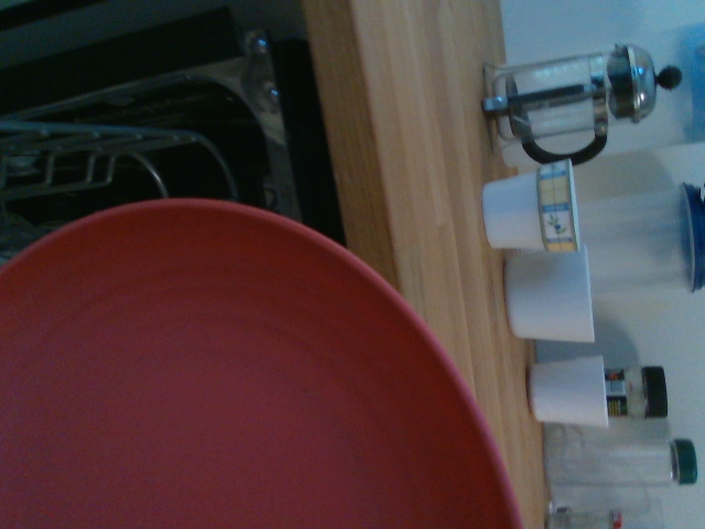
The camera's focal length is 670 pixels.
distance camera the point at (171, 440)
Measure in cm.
18.8 centimetres.
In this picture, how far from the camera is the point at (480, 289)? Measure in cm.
57.5 centimetres.
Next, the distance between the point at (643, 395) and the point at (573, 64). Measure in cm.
41.5 centimetres.
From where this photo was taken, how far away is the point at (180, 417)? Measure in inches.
7.4 inches.
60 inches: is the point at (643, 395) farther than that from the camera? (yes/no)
No.
